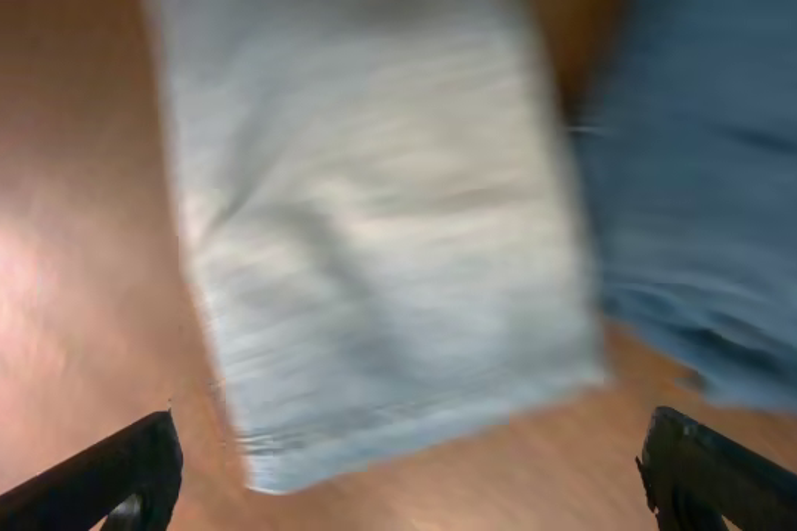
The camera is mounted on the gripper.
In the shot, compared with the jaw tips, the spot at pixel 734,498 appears lower.
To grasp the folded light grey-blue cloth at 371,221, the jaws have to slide left.
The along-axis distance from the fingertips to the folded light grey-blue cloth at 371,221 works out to 12 cm.
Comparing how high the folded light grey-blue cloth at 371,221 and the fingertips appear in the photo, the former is higher.
